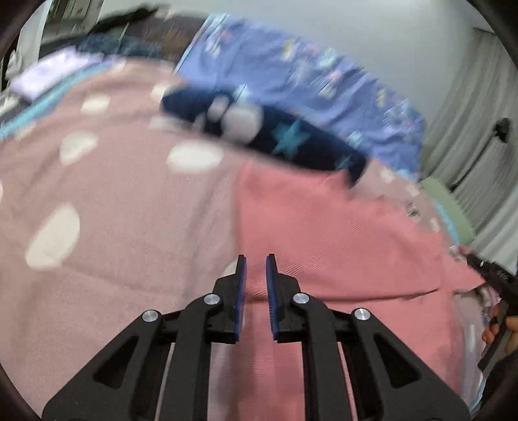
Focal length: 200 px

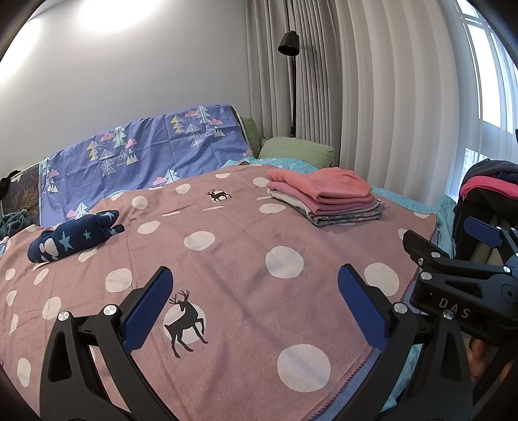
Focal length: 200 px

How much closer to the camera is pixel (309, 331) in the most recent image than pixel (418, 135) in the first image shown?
67.0 centimetres
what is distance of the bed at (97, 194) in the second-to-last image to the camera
14.6 centimetres
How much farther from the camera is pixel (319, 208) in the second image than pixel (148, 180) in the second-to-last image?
20.8 centimetres
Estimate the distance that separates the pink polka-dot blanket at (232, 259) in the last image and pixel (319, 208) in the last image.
19.6 centimetres
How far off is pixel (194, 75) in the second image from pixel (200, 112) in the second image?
36.9 centimetres
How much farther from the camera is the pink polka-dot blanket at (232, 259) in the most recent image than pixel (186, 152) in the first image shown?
12.1 centimetres
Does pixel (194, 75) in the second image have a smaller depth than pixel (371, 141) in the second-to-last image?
nope
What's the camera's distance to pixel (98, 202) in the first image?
14.0 centimetres
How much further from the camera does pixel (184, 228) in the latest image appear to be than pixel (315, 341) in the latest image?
24.9 centimetres
